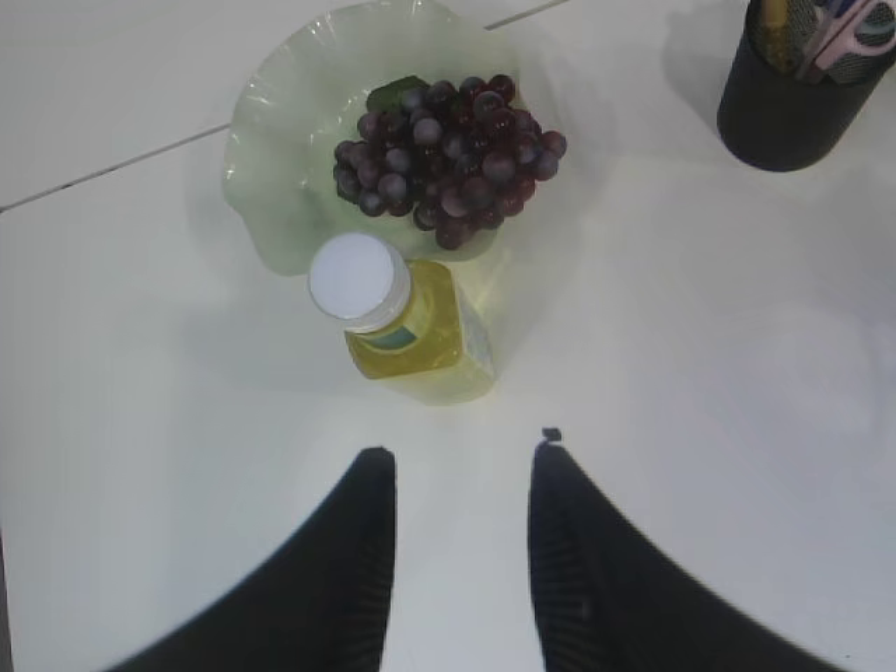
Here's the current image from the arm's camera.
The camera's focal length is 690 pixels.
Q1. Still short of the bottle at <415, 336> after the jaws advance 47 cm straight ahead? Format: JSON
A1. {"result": false}

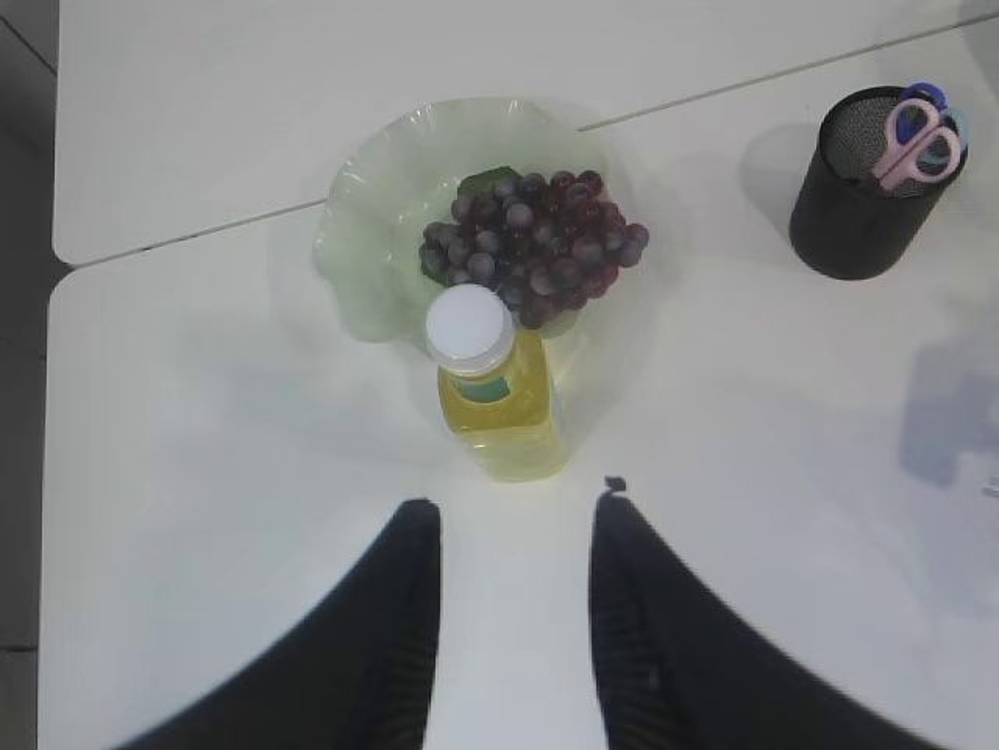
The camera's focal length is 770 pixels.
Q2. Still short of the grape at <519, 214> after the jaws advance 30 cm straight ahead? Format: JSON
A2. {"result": true}

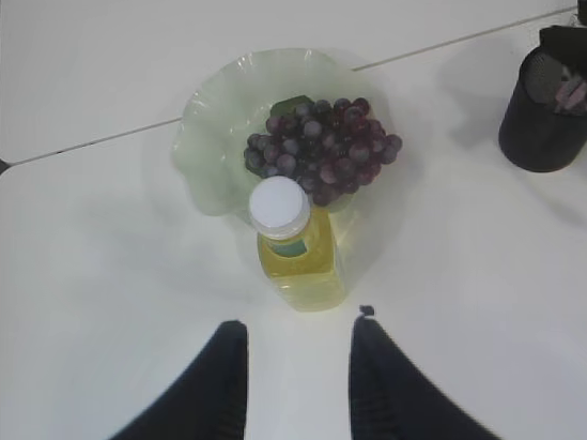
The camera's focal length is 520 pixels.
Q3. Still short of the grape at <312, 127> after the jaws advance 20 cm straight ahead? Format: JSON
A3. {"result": true}

